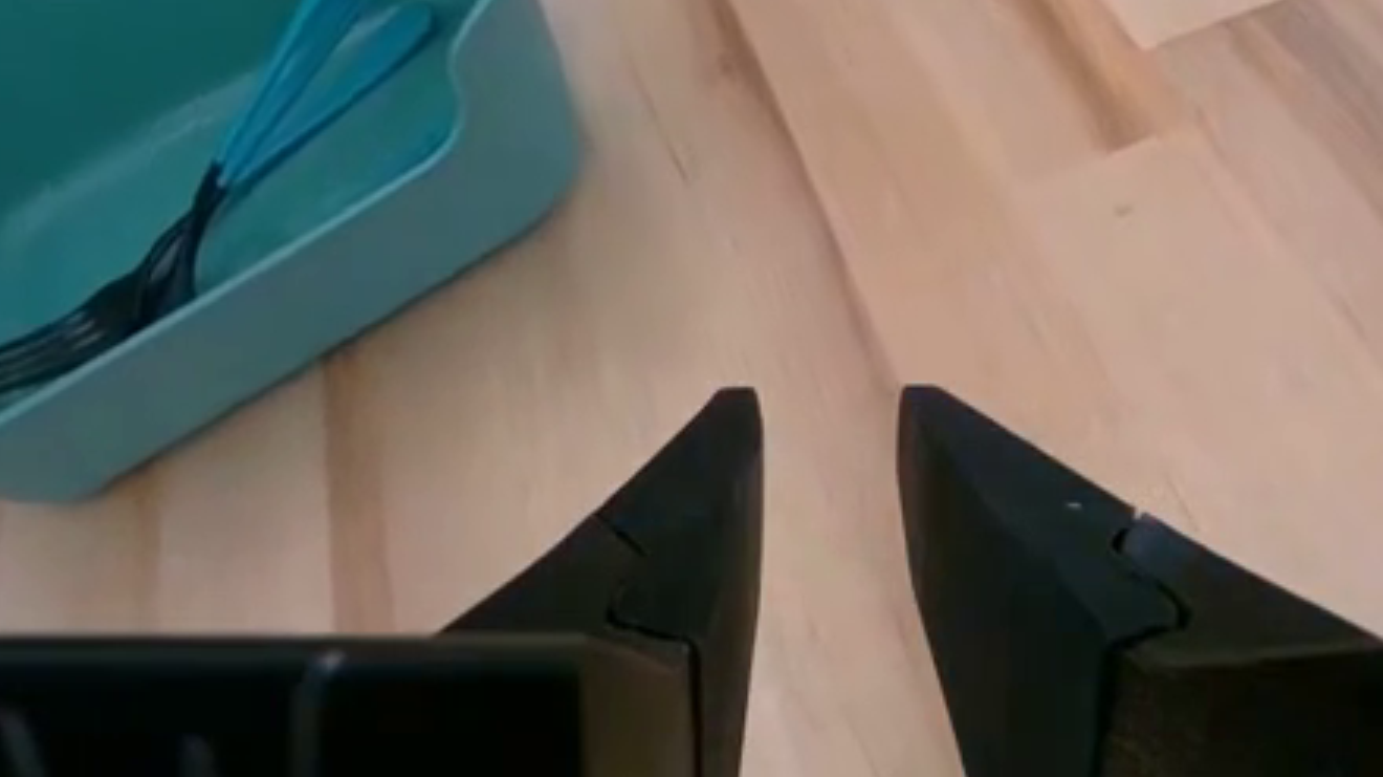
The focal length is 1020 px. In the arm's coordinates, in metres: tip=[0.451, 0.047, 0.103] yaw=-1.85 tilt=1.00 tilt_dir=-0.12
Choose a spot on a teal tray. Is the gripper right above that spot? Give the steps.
Teal tray: at (161, 117)
Spot straight below the gripper: (935, 667)
Offset right in the image ≈ -0.227 m
Offset up in the image ≈ 0.174 m
Image right, in the arm's axes = (cos(yaw), sin(yaw)) = (cos(-1.85), sin(-1.85)) = (-0.276, -0.961)
Image up, in the arm's axes = (-sin(yaw), cos(yaw)) = (0.961, -0.276)
Move = offset right * image right + offset up * image up = -0.227 * (-0.276, -0.961) + 0.174 * (0.961, -0.276) = (0.230, 0.170) m
Target = tip + move = (0.451, 0.047) + (0.230, 0.170) = (0.681, 0.217) m
Length of the move = sqrt(0.230^2 + 0.170^2) = 0.286 m
Lined up (within 0.02 m)? 0.286 >= 0.02, so no
